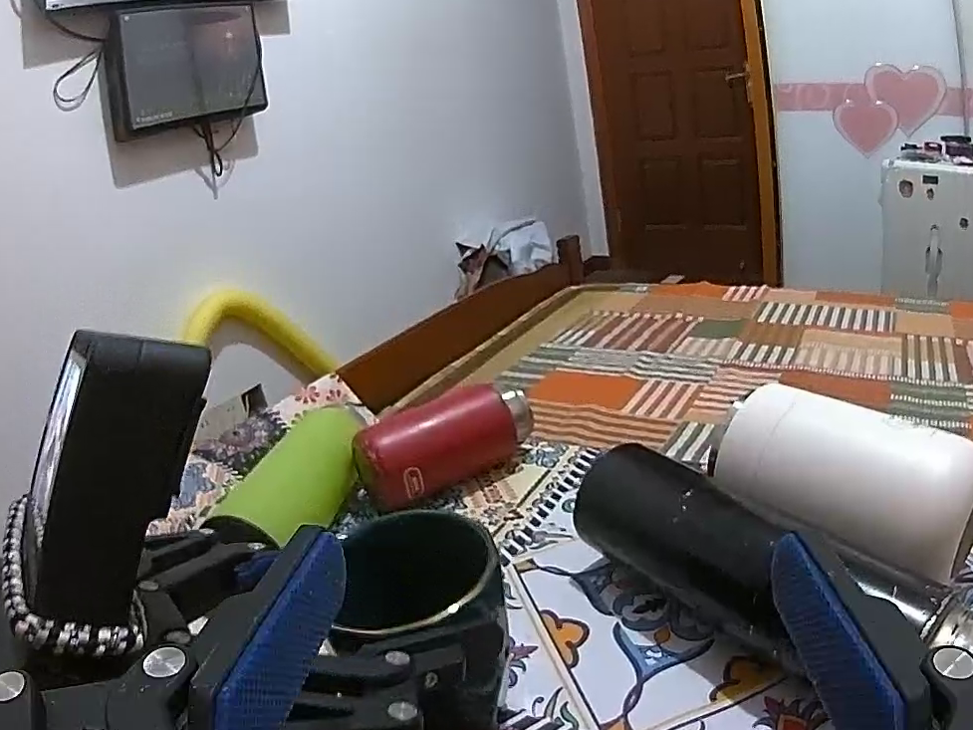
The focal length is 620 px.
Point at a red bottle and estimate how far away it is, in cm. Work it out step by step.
Location: (453, 438)
Opposite edges: (361, 476), (527, 403)
Size in the image = √((527 − 361)² + (476 − 403)²) = 181 px
Actual size ≈ 13.1 cm
Depth = focal length × actual size ÷ size in the image = 620 × 13.1 ÷ 181 = 44.9 cm
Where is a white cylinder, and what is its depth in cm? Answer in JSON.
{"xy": [896, 488], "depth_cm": 23.9}
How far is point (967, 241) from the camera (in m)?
1.449
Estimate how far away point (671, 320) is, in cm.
127.8
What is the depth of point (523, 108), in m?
2.512
